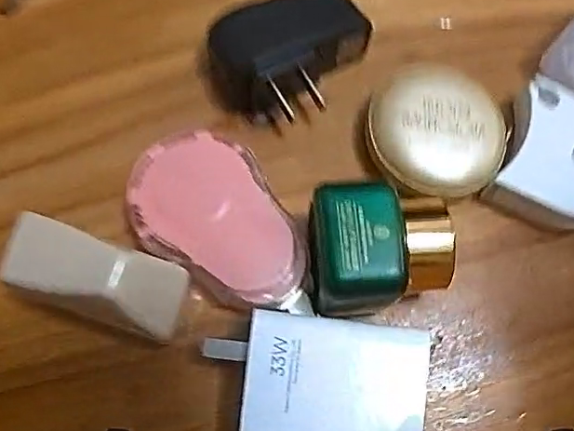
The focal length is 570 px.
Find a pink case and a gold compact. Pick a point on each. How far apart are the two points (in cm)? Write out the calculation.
Pink case: at (213, 222), depth ≈ 18.1 cm
Gold compact: at (436, 130), depth ≈ 19.5 cm
Offset in the image plane ≈ 8.2 cm
Depth offset = 19.5 - 18.1 = 1.4 cm
Straight-line distance = sqrt(offset in the image plane^2 + depth offset^2) = sqrt(8.2^2 + 1.4^2) = 8.3 cm
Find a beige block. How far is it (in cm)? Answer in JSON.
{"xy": [97, 277], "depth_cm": 14.6}
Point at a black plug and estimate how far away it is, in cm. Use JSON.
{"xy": [287, 45], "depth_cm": 18.8}
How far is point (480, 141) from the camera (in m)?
0.20
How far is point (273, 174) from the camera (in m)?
0.20
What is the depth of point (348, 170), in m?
0.21
